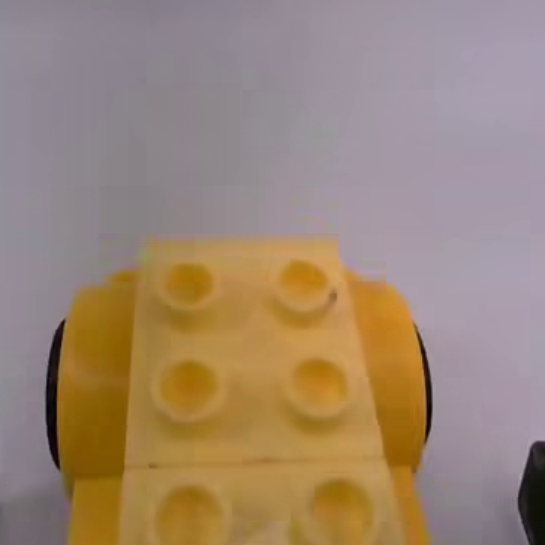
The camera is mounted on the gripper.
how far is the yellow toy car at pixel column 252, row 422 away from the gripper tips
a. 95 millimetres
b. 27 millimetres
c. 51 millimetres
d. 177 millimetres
b

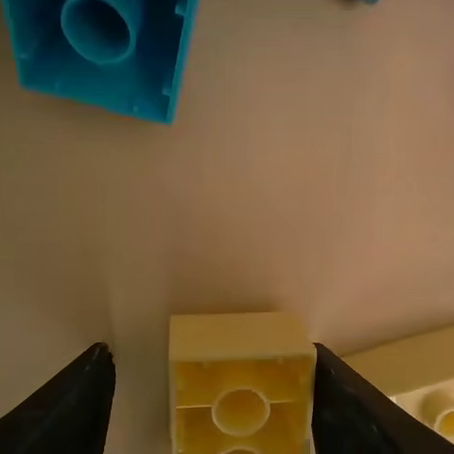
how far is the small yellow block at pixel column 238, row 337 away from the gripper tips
13 millimetres

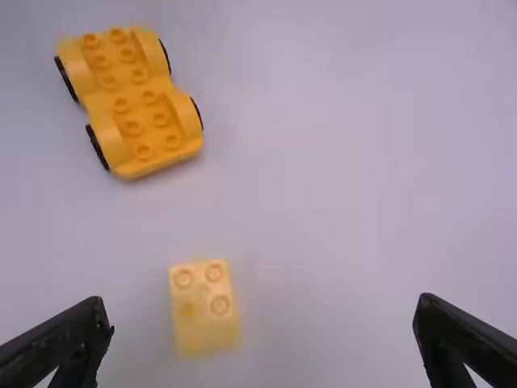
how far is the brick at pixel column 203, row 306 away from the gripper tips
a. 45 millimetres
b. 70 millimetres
b

